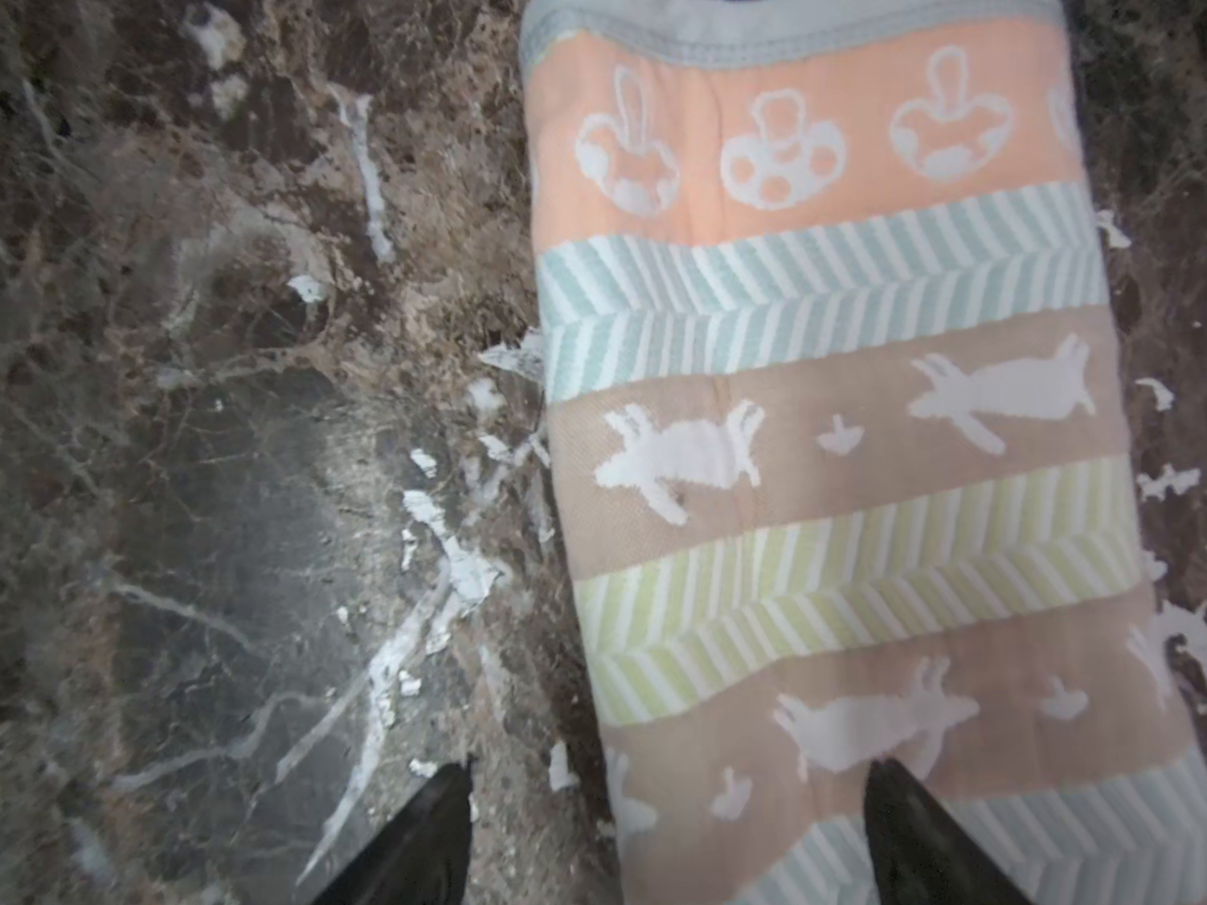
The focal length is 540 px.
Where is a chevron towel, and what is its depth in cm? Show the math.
Position in the image: (841, 427)
Opposite edges: (565, 537), (1128, 441)
Size in the image = √((1128 - 565)² + (537 - 441)²) = 571 px
True size ≈ 13.5 cm
Depth = focal length · true size / size in the image = 540 · 13.5 / 571 = 12.8 cm
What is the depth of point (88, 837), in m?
0.123
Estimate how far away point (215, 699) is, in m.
0.127
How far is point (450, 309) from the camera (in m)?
0.139
